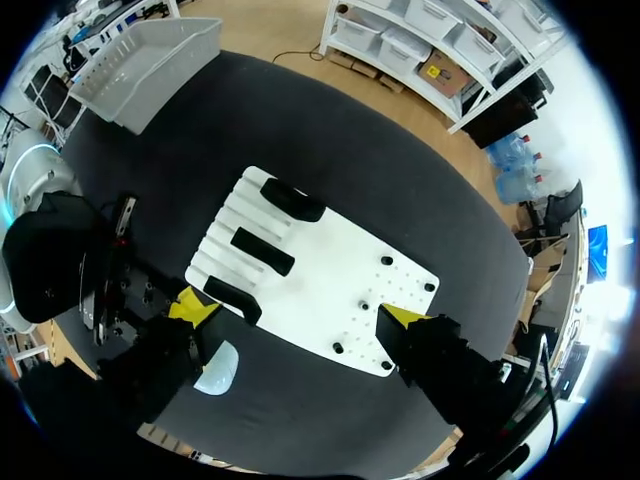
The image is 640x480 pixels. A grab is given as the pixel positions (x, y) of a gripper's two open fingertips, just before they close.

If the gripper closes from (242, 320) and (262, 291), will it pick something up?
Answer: Yes

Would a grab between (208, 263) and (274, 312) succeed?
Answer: Yes

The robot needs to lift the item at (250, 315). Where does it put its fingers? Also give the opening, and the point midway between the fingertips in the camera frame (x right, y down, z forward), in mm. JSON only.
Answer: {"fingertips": [[227, 311], [244, 279]], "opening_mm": 42, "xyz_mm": [-77, 67, 211]}

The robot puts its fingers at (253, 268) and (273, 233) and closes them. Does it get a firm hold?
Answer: Yes

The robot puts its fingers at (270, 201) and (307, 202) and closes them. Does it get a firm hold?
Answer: No

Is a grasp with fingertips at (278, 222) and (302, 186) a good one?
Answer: Yes

